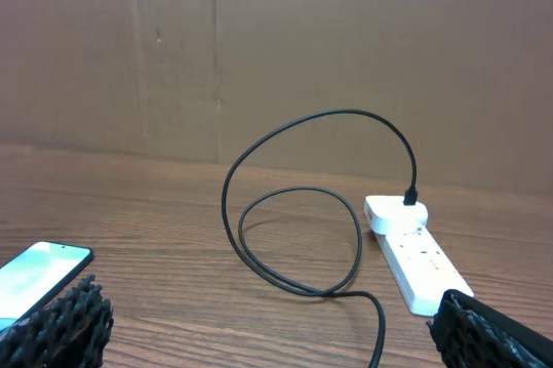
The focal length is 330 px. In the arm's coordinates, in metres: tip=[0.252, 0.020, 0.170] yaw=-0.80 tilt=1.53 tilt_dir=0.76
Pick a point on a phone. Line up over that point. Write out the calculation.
Phone: at (21, 287)
Spot straight below the gripper: below the picture
Gap right in the picture ≈ -0.242 m
Gap up in the picture ≈ 0.173 m
Picture right, in the arm's axes = (cos(yaw), sin(yaw)) = (cos(-0.80), sin(-0.80)) = (0.697, -0.717)
Picture up, in the arm's axes = (-sin(yaw), cos(yaw)) = (0.717, 0.697)
Move = gap right · picture right + gap up · picture up = -0.242 · (0.697, -0.717) + 0.173 · (0.717, 0.697) = (-0.045, 0.294) m
Goal = tip + move = (0.252, 0.020) + (-0.045, 0.294) = (0.207, 0.314) m
Length of the move = √((-0.045)² + 0.294²) = 0.297 m
Already lined up (within 0.02 m)? 0.297 ≥ 0.02, so no
